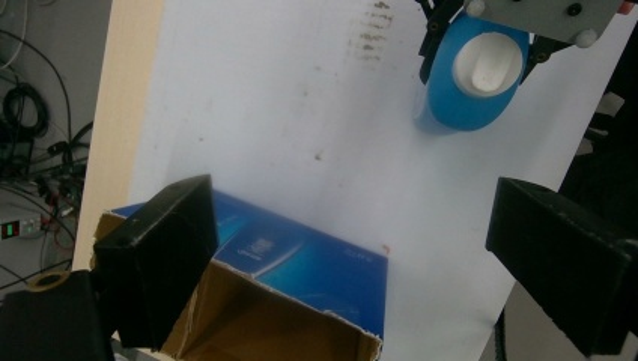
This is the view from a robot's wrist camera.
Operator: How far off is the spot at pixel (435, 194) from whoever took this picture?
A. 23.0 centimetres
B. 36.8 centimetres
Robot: B
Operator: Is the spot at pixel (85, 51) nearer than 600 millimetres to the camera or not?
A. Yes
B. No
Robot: B
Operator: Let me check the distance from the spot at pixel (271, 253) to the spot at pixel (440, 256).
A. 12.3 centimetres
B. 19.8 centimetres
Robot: B
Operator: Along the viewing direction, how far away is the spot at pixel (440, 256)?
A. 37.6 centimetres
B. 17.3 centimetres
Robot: A
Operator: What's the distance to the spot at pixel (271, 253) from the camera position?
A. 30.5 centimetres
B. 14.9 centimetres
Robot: A
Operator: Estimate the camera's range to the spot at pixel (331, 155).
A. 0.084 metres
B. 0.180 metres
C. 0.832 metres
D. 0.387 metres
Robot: D
